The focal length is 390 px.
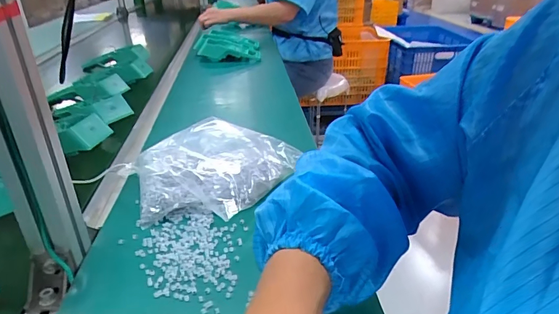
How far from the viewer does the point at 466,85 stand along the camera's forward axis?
10.79 inches

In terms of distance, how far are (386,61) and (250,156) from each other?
193.4cm

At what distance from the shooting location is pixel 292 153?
594 millimetres

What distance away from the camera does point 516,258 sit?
170 mm

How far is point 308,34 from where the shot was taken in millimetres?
1657

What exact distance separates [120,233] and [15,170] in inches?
5.70

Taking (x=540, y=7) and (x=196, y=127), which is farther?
(x=196, y=127)

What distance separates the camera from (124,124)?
74.7cm

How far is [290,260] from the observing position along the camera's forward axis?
0.25 m

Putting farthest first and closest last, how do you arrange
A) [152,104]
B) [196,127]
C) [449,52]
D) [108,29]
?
[449,52] → [108,29] → [152,104] → [196,127]

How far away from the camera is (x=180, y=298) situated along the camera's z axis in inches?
14.92

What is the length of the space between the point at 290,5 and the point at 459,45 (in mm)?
1280

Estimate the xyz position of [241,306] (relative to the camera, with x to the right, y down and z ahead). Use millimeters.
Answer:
(-37, 142, 373)

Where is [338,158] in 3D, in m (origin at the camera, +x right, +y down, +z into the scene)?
(0.047, 0.001, 0.312)

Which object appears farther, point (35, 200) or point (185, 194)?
point (185, 194)

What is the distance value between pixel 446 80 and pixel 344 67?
210.8 centimetres

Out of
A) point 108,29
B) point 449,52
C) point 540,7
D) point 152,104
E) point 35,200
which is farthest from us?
point 449,52

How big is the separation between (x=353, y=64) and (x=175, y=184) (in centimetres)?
202.3

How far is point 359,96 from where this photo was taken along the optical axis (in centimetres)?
243.5

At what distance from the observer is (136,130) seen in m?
0.76

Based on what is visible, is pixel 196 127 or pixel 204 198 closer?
pixel 204 198

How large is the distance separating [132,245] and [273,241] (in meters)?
0.24

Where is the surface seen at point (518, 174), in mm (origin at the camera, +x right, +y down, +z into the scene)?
(149, 11, 244)
